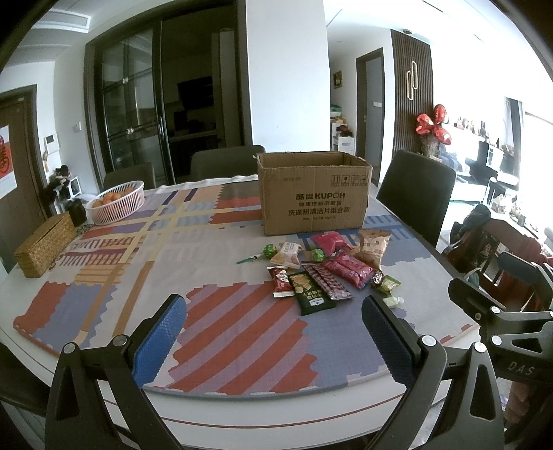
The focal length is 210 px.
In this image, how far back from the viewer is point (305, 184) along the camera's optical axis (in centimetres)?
39.7

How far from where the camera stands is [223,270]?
0.371 metres

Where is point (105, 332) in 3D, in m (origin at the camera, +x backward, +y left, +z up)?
(-0.237, 0.274, -0.157)

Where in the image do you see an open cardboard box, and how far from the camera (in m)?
(313, 192), 0.407 m

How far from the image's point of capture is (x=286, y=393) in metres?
0.185

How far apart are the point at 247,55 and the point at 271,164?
1277mm

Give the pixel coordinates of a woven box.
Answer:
(44, 244)

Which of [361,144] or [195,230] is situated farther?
[361,144]

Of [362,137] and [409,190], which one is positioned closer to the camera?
[409,190]

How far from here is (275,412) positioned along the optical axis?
16.6 cm

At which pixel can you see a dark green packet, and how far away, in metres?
(311, 293), 0.303 metres

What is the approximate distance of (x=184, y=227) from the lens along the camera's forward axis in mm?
513

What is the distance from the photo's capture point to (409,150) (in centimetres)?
221.3

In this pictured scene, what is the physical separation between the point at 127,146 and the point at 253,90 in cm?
123.9

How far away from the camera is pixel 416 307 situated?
0.266 metres

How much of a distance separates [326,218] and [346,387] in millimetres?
334

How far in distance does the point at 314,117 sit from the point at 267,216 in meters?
1.333

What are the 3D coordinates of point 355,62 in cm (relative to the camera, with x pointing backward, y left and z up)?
(-253.0, -138.1, 293.5)

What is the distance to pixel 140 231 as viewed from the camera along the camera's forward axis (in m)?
0.511

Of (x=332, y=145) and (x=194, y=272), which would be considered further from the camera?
(x=332, y=145)
